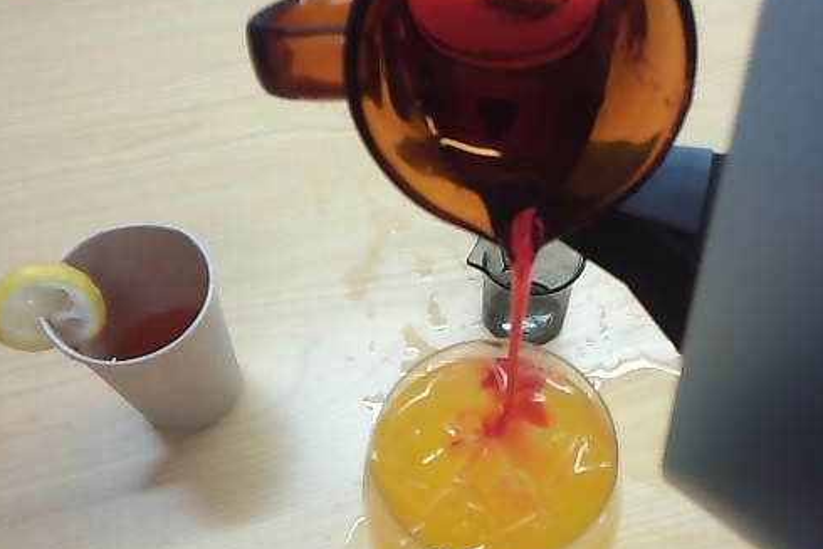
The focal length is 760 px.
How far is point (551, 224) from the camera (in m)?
0.150
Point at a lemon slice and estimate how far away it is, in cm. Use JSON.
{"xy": [52, 291], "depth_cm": 33.0}
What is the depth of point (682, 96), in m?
0.132
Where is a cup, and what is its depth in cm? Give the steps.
Position in the image: (183, 366)
Edge pixels: (72, 250), (240, 384)
Size in pixels = √((240 - 72)² + (384 - 250)²) = 215 px
True size ≈ 10.2 cm
Depth = focal length · true size / size in pixels = 760 · 10.2 / 215 = 36.1 cm
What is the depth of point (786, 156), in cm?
6.5
